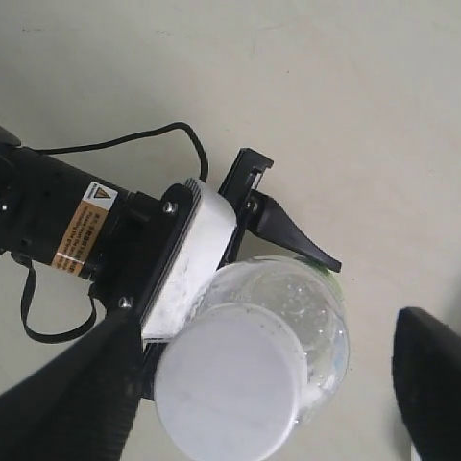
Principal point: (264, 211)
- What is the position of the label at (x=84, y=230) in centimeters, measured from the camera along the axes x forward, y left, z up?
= (25.8, 9.8, -1.0)
